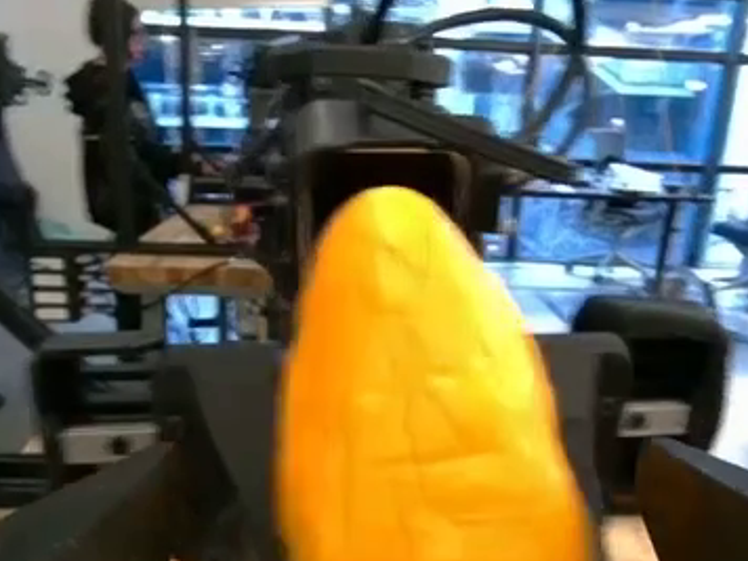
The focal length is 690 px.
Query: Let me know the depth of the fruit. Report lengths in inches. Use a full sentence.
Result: Looking through the camera, the fruit is about 3.7 inches away.
